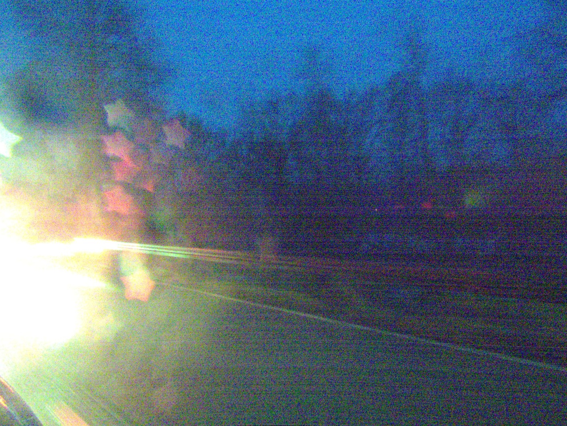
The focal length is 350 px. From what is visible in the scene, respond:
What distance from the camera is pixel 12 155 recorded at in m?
35.7

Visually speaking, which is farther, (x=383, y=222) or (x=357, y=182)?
(x=357, y=182)

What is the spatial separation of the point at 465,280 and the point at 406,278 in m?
10.8

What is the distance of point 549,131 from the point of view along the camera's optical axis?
2517 centimetres

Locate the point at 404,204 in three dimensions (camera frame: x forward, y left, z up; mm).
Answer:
(52427, -17881, 1182)

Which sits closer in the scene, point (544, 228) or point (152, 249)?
point (152, 249)

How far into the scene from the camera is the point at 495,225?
24551 millimetres

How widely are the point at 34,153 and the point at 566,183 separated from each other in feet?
134

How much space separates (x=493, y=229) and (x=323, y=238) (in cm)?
1803

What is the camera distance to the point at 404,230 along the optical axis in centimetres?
5217

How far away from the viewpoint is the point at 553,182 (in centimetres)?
2512

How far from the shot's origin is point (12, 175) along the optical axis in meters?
35.7

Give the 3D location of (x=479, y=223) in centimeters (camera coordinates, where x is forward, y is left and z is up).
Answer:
(2650, -1466, -77)

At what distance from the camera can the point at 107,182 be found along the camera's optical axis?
2617 inches

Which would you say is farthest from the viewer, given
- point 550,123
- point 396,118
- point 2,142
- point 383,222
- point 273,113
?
point 383,222

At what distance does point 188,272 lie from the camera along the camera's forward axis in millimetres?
16522

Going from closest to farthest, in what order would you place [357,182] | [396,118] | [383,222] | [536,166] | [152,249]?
[396,118], [152,249], [536,166], [383,222], [357,182]

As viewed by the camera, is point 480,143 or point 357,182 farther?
point 357,182

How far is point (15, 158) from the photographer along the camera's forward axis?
34.5 metres

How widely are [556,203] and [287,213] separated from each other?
40916mm

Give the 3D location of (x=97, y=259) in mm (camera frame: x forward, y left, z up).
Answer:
(7303, 3851, -936)

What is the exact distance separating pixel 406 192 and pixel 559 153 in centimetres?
2796

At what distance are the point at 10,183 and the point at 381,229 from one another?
4278cm
